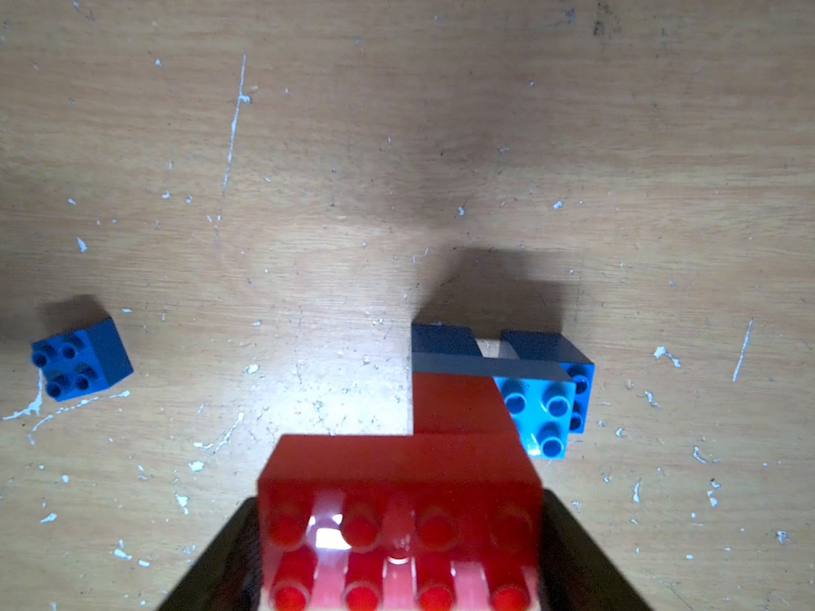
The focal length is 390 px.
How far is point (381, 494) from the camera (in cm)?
7.6
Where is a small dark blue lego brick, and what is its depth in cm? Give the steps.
Position in the image: (83, 360)
Edge pixels: (71, 332), (91, 393)
Size in the image = √((91 - 71)² + (393 - 332)²) = 64 px
True size ≈ 3.0 cm
Depth = focal length · true size / size in the image = 390 · 3.0 / 64 = 18.3 cm
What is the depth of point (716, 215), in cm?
18.7
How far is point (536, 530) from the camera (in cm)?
8.0
